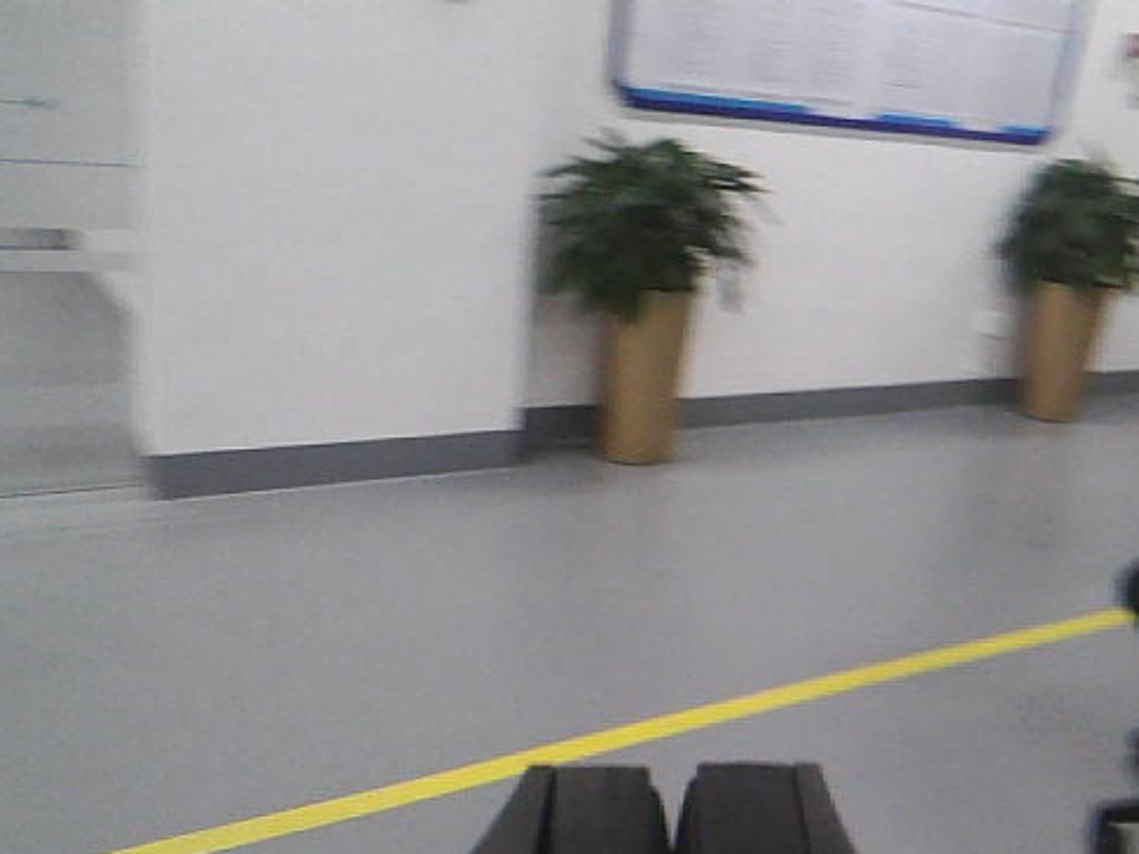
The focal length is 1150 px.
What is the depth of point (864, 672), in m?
2.22
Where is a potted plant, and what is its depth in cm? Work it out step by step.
Position in the image: (639, 216)
Edge pixels: (600, 451), (660, 139)
Apparent span = sqrt((660 - 600)^2 + (451 - 139)^2) = 318 px
True span ≈ 91.6 cm
Distance = focal length * true span / apparent span = 1150 * 91.6 / 318 = 331.3 cm
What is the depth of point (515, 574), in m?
2.53
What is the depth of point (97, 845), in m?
1.56
